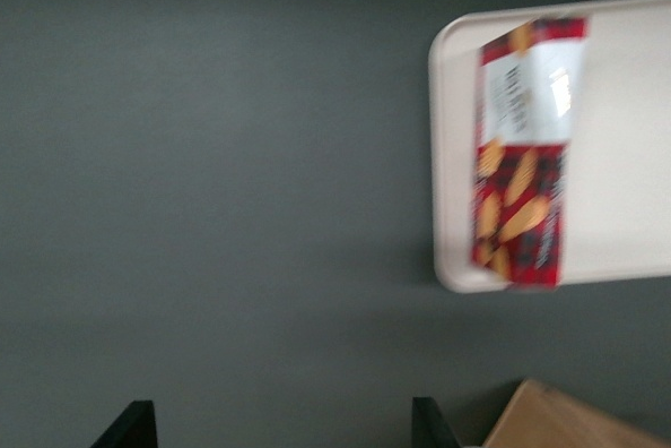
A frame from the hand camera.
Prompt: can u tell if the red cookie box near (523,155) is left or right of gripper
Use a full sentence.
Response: With respect to the fingers, the red cookie box is located on the right.

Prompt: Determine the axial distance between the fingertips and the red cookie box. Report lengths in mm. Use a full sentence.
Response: Projected onto the approach axis, the distance from the fingertips to the red cookie box comes to 221mm.

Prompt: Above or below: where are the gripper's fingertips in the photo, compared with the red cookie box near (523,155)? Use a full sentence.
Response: In the photo, the gripper's fingertips are below the red cookie box near (523,155).

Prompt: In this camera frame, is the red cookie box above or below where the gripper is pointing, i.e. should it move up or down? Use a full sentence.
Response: Seen from the hand camera, aiming at the red cookie box calls for a shift up.

